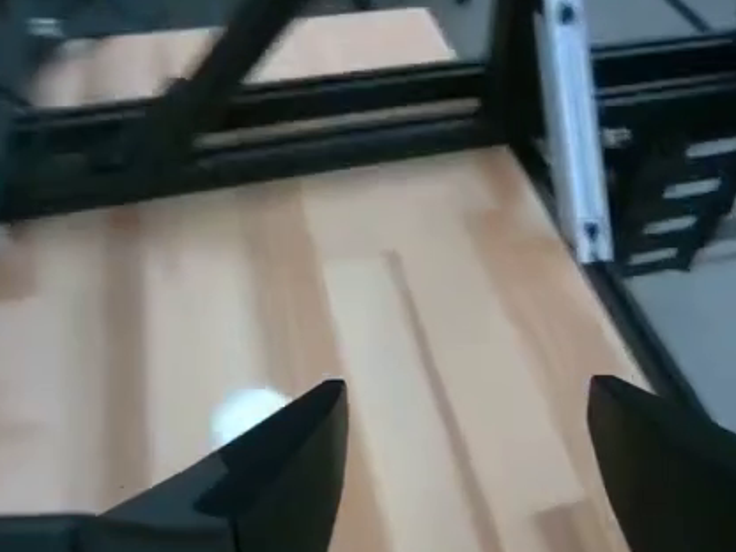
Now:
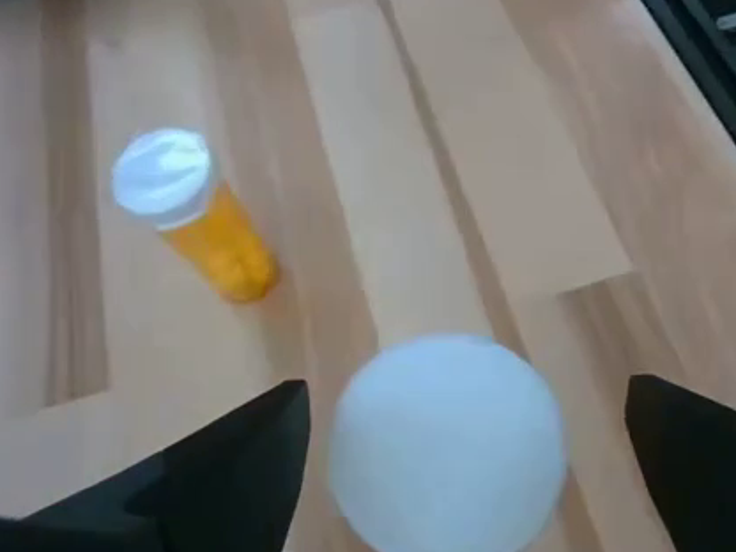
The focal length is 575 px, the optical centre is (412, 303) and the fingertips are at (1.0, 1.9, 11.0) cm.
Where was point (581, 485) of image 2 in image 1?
out of view
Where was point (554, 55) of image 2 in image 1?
[522, 314]
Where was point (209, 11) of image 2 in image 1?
[251, 249]
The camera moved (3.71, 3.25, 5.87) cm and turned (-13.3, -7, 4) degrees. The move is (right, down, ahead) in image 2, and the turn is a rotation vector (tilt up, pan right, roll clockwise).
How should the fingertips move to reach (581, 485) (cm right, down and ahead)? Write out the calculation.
Same point in image 1: out of view, so can't triangulate
Depth by eye ≈ 16.4 cm
Right of the camera = (x − centre x) × depth / focal length = (581 − 412) × 16.4 / 575 = 4.8 cm
Down from the camera = (y − centre y) × depth / focal length = (485 − 303) × 16.4 / 575 = 5.2 cm
Offset = (right, down, depth) − fingertips = (4.8, 5.2, 16.4) − (1.0, 1.9, 11.0) = (3.8, 3.3, 5.4) cm
If I closed now, would that point be between the fingertips? no
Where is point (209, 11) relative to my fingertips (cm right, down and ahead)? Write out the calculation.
Same point in image 1: (251, 249)
Lens distortion: small
With the camera's turn undone = (251, 249) rotated by (13.3, 7, -4) degrees = (311, 122)
Shift in y = 122 − 11 = 111 px
Pixels from centre = 122 − 303 = -181 px
Depth = (focal length × move down − pixels from centre × move ahead) / shift = (575 × 3.25 − (-181) × 5.87) / 111 = (1868.75 − (-1062.47)) / 111 = 2931.22 / 111 = 26.4 cm
Right of the camera ≈ -9.4 cm
Down from the camera ≈ -13.6 cm
Offset = (right, down, depth) − fingertips = (-9.4, -13.6, 26.4) − (1.0, 1.9, 11.0) = (-10.4, -15.5, 15.4) cm
If I closed now, would that point be between the fingertips? no
